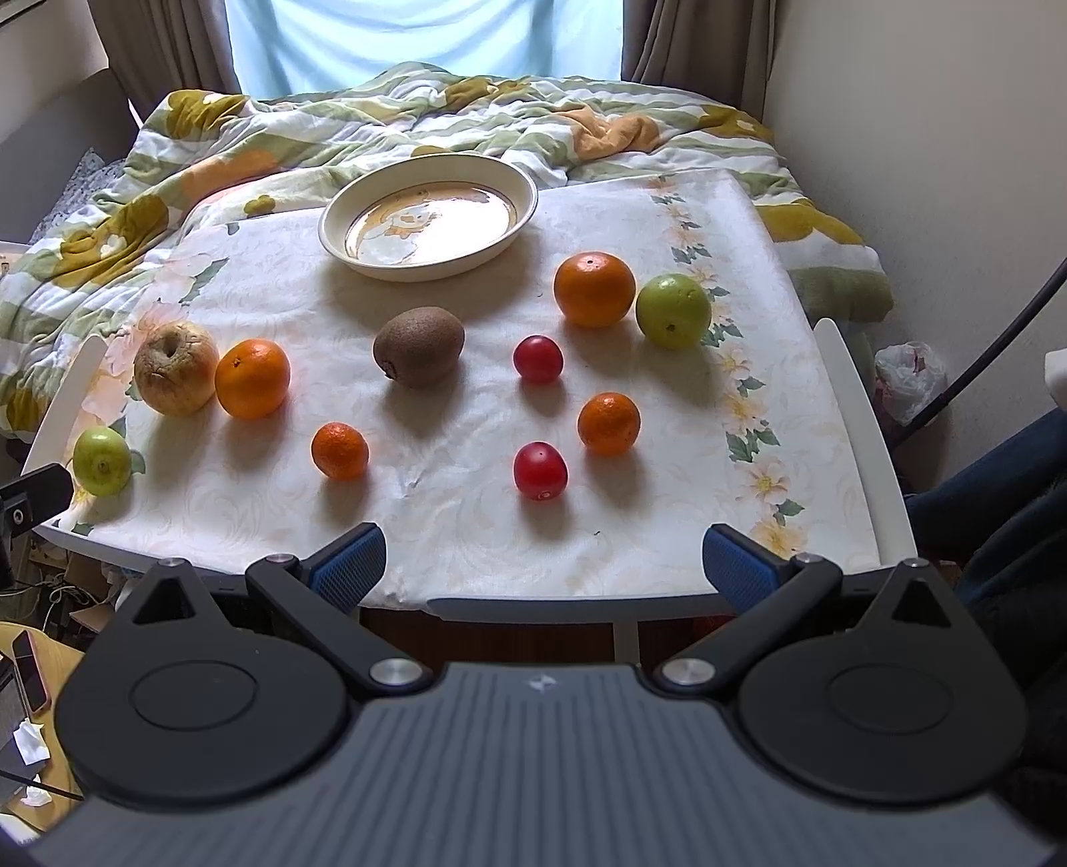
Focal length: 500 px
If we keep only the pixel columns to the right of the kiwi's center, is the wrinkled brown apple at 175,362's center kept?
No.
Which way, right or left in the camera's view, would the kiwi move if kicked on the side turned away from the wrinkled brown apple at 175,362?
Left.
